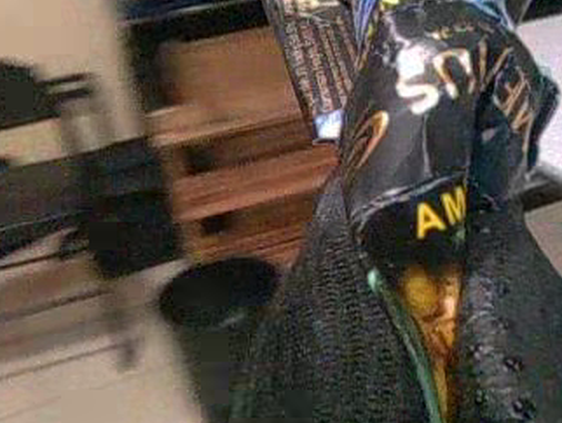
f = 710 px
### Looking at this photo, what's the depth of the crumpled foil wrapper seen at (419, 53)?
The camera is 6.9 cm from the crumpled foil wrapper seen at (419, 53).

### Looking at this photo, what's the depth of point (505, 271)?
The camera is 6.7 cm from point (505, 271).

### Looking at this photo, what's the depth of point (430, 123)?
The camera is 6.4 cm from point (430, 123).

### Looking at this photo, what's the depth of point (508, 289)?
The camera is 6.5 cm from point (508, 289).

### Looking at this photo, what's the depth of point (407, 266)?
The camera is 6.5 cm from point (407, 266).

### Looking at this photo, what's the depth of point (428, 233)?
The camera is 6.4 cm from point (428, 233).

